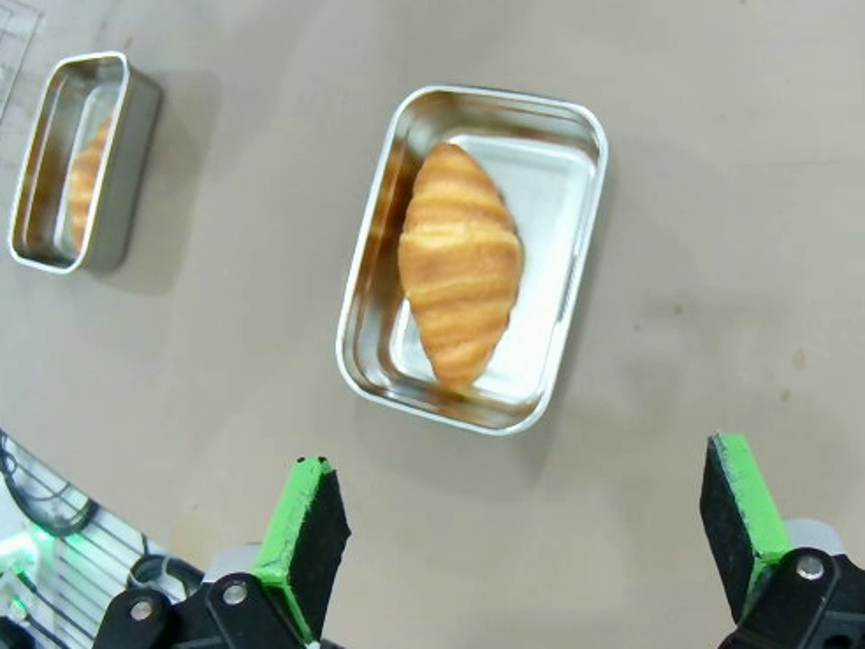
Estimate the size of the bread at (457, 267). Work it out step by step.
Actual size ≈ 12.2 cm
Edges: (432, 370), (482, 169)
Size in pixels = √((482 - 432)² + (370 - 169)²) = 207 px
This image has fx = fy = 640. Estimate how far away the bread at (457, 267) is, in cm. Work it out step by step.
Depth = focal length × actual size / size in pixels = 640 × 12.2 / 207 = 37.7 cm
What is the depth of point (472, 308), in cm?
36.0
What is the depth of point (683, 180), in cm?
37.1
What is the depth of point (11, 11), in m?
0.552
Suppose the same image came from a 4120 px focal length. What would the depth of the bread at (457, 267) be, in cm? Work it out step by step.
Depth = focal length × actual size / size in pixels = 4120 × 12.2 / 207 = 242.8 cm
